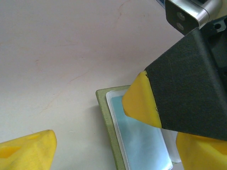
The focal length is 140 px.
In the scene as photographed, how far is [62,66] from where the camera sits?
6.61 inches

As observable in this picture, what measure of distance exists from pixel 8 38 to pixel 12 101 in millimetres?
75

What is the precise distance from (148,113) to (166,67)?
2.8 centimetres

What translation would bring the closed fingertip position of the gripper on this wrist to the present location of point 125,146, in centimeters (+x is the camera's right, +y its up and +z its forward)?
(1.1, -3.0, 5.1)

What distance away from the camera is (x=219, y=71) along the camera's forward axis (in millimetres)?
69

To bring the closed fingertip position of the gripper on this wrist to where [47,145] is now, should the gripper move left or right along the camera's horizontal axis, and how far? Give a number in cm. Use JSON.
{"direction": "left", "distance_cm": 4.2}

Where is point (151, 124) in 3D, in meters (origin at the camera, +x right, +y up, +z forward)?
(0.022, -0.023, 0.079)

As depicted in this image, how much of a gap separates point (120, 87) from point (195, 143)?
101mm

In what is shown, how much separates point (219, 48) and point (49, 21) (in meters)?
0.188

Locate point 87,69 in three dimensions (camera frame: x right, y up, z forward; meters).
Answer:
(-0.034, 0.019, 0.176)

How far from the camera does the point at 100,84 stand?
175 millimetres

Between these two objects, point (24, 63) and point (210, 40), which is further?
point (24, 63)

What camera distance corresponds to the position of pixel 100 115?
0.536 feet

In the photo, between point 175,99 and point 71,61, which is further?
point 71,61

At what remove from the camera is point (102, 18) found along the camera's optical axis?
20.7cm

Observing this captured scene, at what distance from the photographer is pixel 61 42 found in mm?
177

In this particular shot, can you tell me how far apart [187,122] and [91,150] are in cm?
11.3

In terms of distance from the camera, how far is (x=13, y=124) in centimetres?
13.6

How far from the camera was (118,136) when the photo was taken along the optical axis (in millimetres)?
145

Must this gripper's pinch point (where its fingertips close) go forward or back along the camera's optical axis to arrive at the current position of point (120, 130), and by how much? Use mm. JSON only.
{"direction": "forward", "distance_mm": 54}

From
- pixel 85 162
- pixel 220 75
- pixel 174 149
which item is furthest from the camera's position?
pixel 174 149

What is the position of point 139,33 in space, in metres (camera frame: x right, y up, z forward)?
(0.041, 0.081, 0.220)

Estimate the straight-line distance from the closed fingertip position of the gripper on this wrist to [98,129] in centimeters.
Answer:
6.9

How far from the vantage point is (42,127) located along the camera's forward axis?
142 millimetres

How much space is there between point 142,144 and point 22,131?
0.124 meters

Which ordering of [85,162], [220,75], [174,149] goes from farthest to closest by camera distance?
[174,149], [85,162], [220,75]
